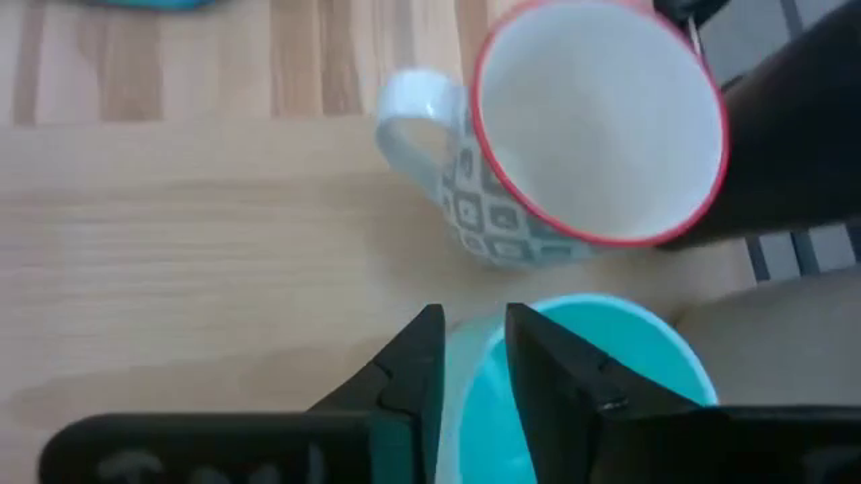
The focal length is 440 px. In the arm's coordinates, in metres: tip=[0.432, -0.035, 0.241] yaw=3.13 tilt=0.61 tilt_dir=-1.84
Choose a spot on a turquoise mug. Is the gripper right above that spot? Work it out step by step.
Turquoise mug: at (632, 339)
Spot straight below the gripper: (416, 331)
Offset right in the picture: about 0.061 m
Offset up in the picture: about -0.004 m
Picture right, in the arm's axes = (cos(yaw), sin(yaw)) = (cos(3.13), sin(3.13)) = (-1.000, 0.012)
Picture up, in the arm's axes = (-sin(yaw), cos(yaw)) = (-0.012, -1.000)
Move = offset right * picture right + offset up * picture up = 0.061 * (-1.000, 0.012) + (-0.004) * (-0.012, -1.000) = (-0.061, 0.005) m
Target = tip + move = (0.432, -0.035) + (-0.061, 0.005) = (0.371, -0.030) m
Distance to move = sqrt((-0.061)^2 + 0.005^2) = 0.061 m
Lined up (within 0.02 m)? 0.061 >= 0.02, so no
